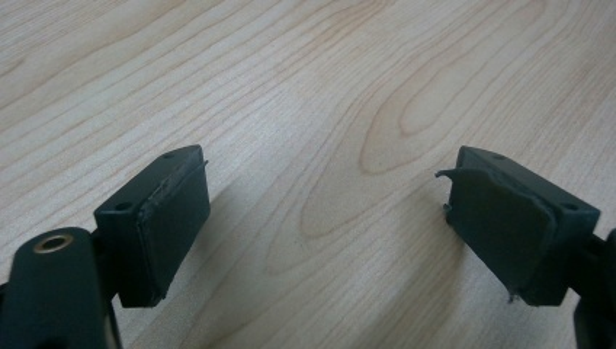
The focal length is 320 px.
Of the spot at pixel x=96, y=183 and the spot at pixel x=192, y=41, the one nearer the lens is the spot at pixel x=96, y=183.
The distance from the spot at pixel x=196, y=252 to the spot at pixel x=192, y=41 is 8.8 centimetres.
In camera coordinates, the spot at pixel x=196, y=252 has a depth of 9.6 centimetres.
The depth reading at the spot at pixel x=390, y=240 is 9.8 centimetres.
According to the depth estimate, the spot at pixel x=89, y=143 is 11.1 centimetres from the camera.
